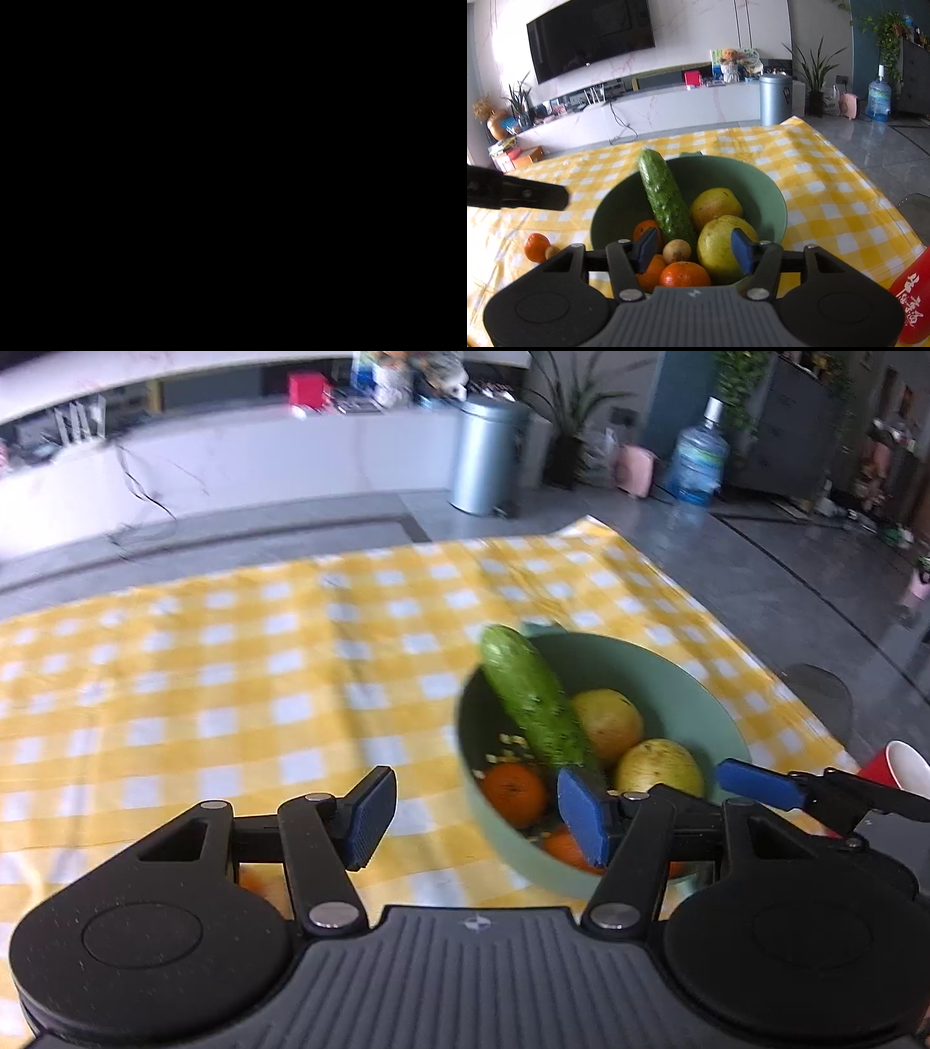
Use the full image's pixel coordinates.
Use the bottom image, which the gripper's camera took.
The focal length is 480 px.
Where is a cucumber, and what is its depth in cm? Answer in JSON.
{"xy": [538, 702], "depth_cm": 28.0}
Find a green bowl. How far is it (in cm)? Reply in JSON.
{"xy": [686, 683], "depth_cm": 33.0}
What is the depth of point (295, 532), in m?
1.375
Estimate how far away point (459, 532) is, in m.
1.517
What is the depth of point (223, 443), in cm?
129.1
